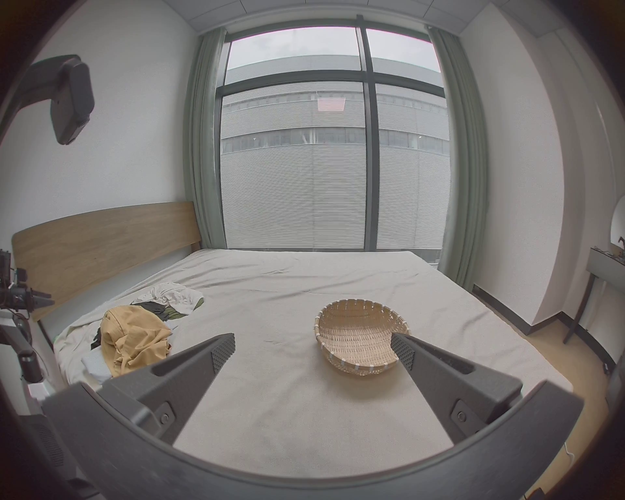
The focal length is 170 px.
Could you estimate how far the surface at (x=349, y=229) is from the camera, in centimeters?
150.0 centimeters
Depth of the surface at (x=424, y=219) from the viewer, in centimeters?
131.9 centimeters
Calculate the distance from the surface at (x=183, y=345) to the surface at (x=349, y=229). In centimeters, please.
141.2 centimeters
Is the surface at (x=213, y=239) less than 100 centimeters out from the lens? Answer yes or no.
no
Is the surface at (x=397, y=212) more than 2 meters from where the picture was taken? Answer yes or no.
no
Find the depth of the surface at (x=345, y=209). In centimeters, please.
146.1 centimeters
